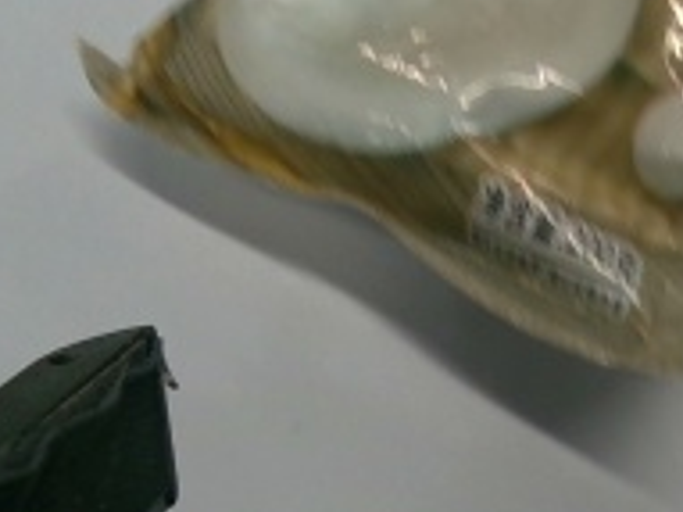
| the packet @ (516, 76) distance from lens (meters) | 0.145 |
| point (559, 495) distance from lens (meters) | 0.130 |
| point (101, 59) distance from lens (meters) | 0.199 |
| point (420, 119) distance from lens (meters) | 0.146 |
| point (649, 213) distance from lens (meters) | 0.142 |
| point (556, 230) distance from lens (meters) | 0.132 |
